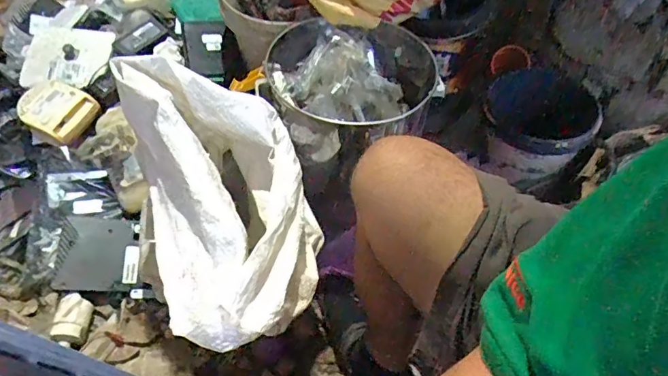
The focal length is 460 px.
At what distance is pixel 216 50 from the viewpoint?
42.07 inches

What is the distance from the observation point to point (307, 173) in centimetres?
85.8

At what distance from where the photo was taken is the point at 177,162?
55.2 cm

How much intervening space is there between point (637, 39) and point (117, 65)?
1136 millimetres

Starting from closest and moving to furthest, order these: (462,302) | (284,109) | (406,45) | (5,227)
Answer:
(462,302) → (284,109) → (406,45) → (5,227)

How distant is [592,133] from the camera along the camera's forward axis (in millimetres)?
937

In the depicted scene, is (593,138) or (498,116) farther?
(498,116)

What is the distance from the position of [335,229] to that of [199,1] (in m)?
0.690

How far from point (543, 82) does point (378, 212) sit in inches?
28.13

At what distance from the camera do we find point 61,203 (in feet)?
3.101

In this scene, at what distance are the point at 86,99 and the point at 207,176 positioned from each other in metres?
0.627

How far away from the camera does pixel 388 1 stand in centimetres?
81.9

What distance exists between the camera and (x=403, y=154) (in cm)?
49.7

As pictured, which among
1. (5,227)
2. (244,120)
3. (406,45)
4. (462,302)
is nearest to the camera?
(462,302)

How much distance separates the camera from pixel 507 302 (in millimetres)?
277

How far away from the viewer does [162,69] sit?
0.615m

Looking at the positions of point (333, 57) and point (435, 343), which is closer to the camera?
point (435, 343)

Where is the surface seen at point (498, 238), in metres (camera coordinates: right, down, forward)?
(0.160, 0.049, 0.449)

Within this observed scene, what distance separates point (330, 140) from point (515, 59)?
0.514 metres

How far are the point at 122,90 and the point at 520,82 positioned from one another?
30.96 inches

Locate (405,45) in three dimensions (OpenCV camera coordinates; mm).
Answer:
(132, -260, 848)

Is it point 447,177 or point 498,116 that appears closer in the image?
point 447,177

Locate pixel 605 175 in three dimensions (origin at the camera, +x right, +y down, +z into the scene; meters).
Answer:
(0.553, -0.026, 0.942)
